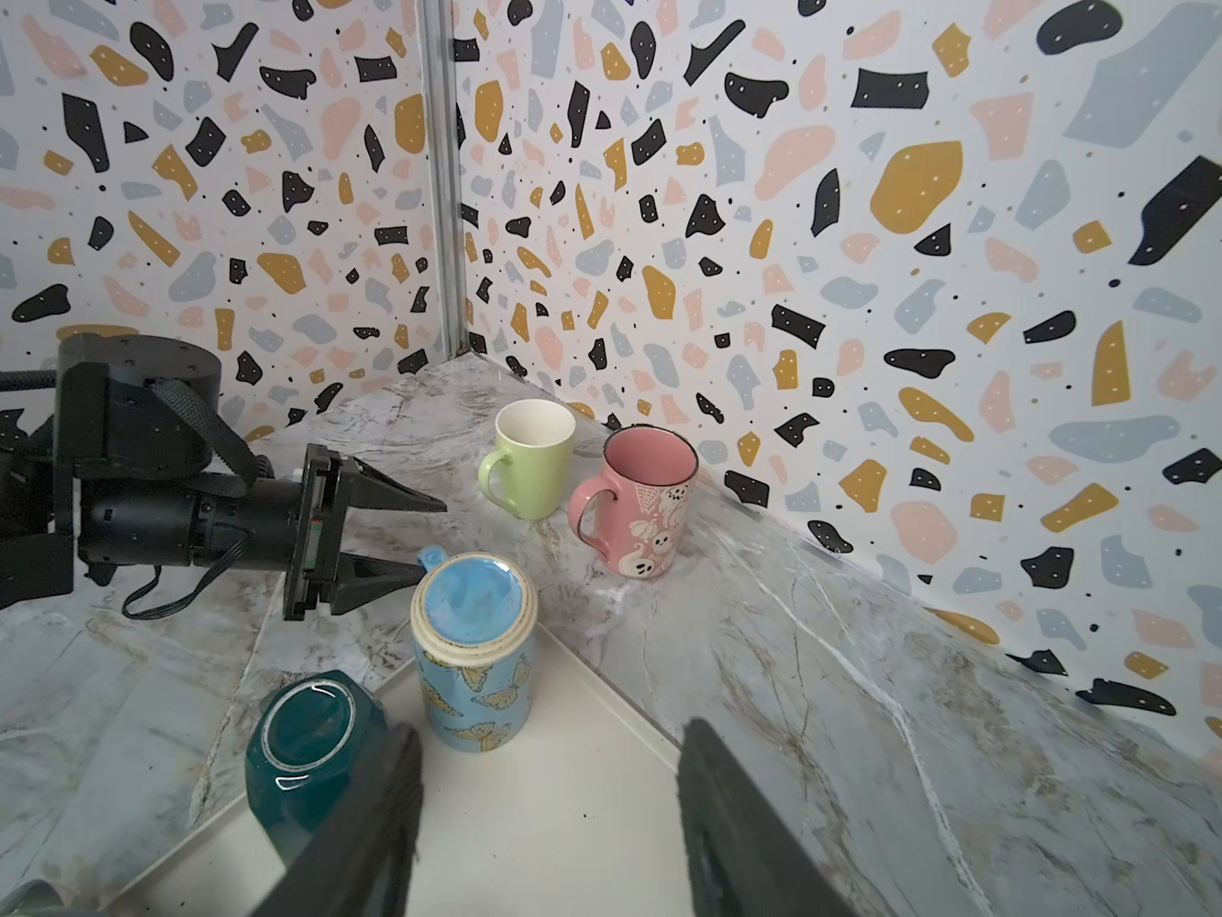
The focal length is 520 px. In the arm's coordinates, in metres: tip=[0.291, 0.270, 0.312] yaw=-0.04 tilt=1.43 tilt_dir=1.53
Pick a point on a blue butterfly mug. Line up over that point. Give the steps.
Blue butterfly mug: at (472, 659)
Going straight down, the gripper lands: below the picture
Gap right in the picture: about -0.037 m
Gap up in the picture: about 0.142 m
Picture right, in the arm's axes = (cos(yaw), sin(yaw)) = (cos(-0.04), sin(-0.04)) = (0.999, -0.040)
Picture up, in the arm's axes = (-sin(yaw), cos(yaw)) = (0.040, 0.999)
Move = gap right * picture right + gap up * picture up = -0.037 * (0.999, -0.040) + 0.142 * (0.040, 0.999) = (-0.031, 0.143) m
Target = tip + move = (0.291, 0.270) + (-0.031, 0.143) = (0.260, 0.413) m
Distance to move = sqrt((-0.031)^2 + 0.143^2) = 0.146 m
Lined up to begin with (within 0.02 m)? 0.146 >= 0.02, so no
